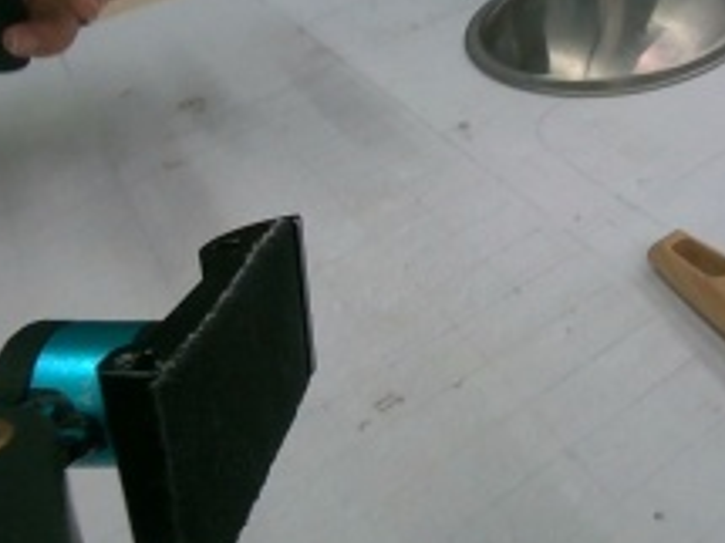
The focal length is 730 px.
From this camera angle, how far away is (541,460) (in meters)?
0.193

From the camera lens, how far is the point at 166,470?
7.0 cm

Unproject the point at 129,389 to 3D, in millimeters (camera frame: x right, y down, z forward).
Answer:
(-20, 10, 69)

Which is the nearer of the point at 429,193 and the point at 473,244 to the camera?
the point at 473,244

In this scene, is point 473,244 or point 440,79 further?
point 440,79

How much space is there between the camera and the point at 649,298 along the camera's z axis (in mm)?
220

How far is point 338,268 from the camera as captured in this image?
10.65 inches

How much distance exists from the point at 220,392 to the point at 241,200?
248mm

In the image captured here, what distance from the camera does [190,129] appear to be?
379 mm

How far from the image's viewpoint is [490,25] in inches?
14.53

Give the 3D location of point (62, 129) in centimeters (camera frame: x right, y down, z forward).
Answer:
(-15.5, -7.5, 41.5)

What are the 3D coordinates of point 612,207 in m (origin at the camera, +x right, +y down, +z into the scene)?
(0.090, -0.023, 0.254)

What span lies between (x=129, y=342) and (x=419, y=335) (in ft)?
0.534

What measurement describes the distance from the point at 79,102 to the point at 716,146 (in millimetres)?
340

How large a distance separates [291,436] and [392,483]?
0.118 feet

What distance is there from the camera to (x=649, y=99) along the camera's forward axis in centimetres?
29.4

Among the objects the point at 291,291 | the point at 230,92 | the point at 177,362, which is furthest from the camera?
the point at 230,92

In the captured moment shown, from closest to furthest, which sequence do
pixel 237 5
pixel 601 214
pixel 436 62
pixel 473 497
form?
pixel 473 497
pixel 601 214
pixel 436 62
pixel 237 5

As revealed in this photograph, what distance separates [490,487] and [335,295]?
0.093 metres

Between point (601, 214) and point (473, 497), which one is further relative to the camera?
point (601, 214)

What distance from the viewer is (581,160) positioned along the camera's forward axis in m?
0.278

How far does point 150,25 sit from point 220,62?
0.329ft

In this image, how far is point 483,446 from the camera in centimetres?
20.1
